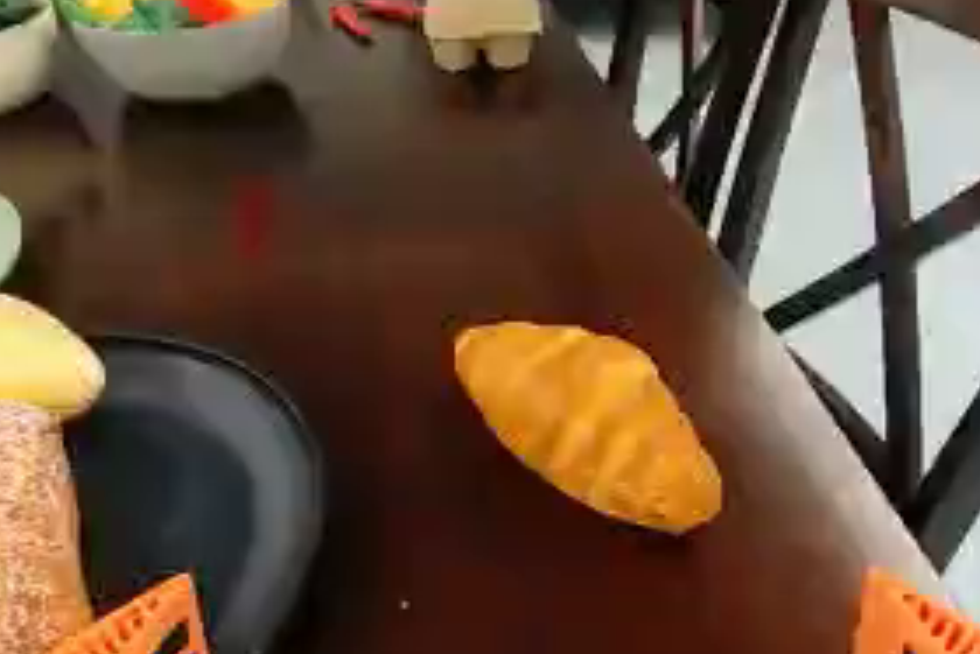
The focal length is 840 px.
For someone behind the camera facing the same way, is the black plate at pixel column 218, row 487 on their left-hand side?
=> Yes.
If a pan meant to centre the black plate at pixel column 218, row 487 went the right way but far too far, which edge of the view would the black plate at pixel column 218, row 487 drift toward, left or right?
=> Right.
